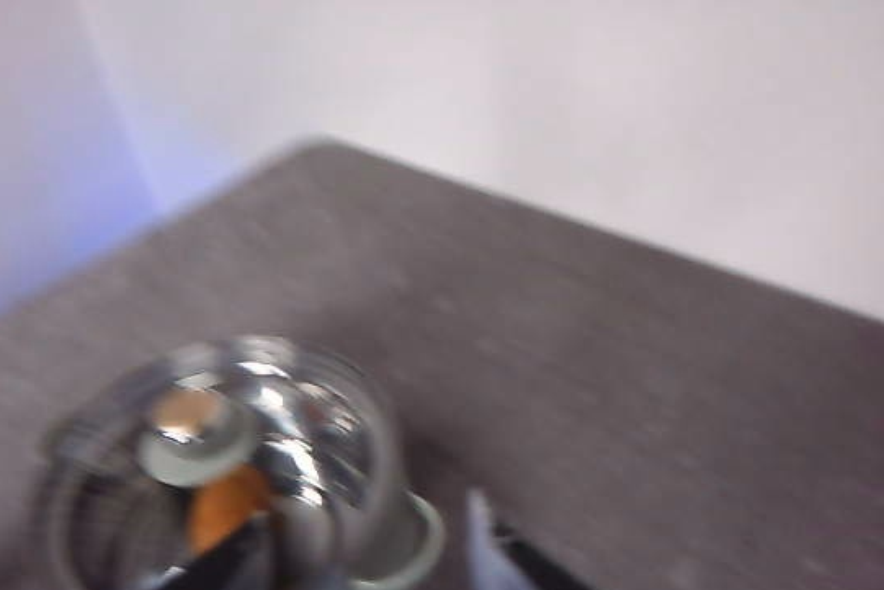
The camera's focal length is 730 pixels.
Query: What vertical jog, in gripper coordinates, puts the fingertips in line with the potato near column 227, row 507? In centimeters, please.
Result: down 17.8 centimeters
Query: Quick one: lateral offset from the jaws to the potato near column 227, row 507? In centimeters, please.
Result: left 9.6 centimeters
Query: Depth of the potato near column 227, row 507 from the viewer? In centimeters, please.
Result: 49.0 centimeters
